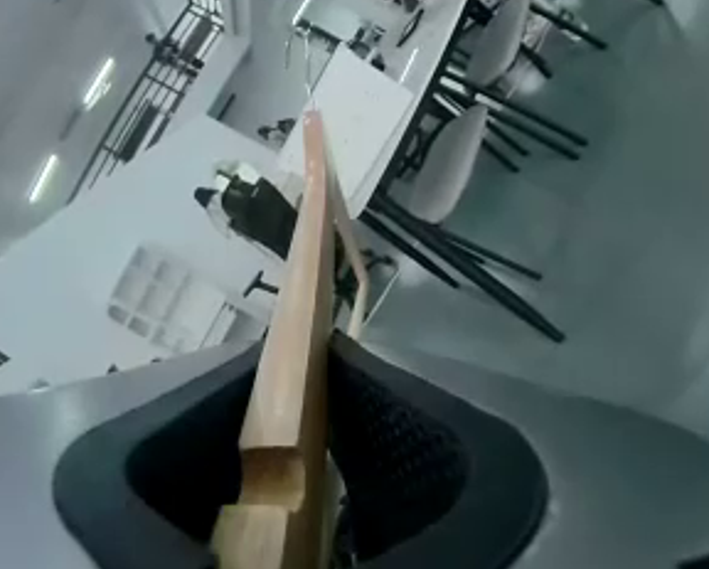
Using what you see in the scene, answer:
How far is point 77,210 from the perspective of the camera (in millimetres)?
3550

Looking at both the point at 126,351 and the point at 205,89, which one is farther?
the point at 205,89

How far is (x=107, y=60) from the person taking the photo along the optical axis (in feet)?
19.505

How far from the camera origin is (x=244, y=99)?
18.885ft

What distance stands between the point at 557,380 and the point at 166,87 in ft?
20.311

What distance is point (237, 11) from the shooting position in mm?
4027

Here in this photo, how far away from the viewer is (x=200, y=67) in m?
5.003

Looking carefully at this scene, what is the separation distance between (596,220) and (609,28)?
0.922 m

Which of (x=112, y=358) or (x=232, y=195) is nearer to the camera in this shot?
(x=232, y=195)

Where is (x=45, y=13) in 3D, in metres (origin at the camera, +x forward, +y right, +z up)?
(3.649, -5.061, 4.014)

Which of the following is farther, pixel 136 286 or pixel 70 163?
pixel 70 163

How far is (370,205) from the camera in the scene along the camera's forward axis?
91.1cm

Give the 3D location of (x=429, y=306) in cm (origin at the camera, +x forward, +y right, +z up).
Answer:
(185.6, 36.0, -11.2)

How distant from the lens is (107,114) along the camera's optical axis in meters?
6.392

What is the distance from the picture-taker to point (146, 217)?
147.49 inches

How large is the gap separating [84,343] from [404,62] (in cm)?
454.0

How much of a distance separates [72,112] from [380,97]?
27.880ft

